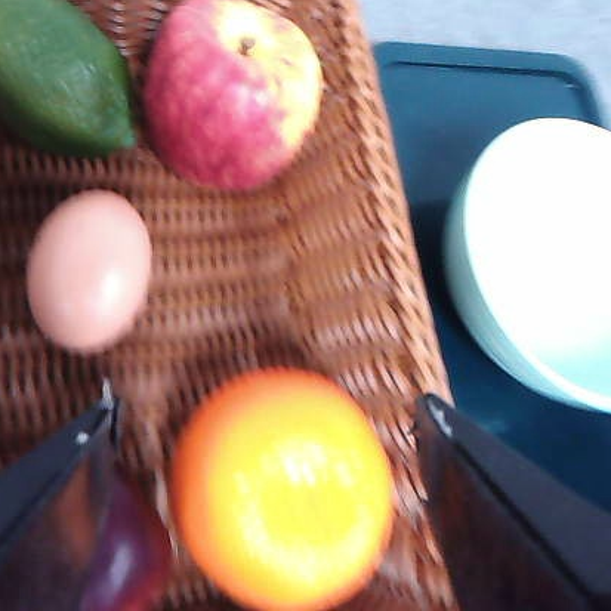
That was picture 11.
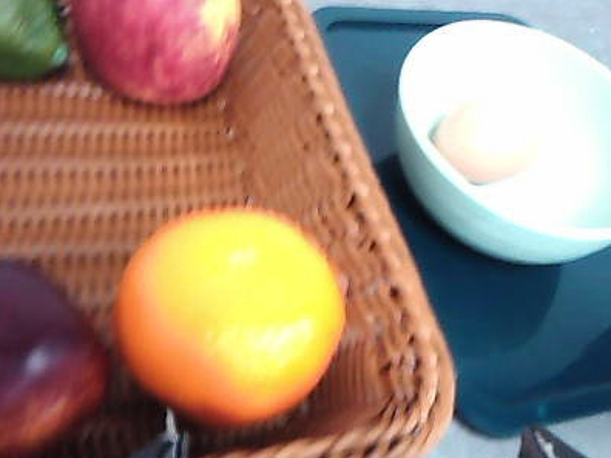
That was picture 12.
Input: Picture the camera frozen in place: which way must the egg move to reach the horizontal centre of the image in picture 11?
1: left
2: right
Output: 2: right
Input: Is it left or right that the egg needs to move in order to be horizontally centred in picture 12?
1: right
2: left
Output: 2: left
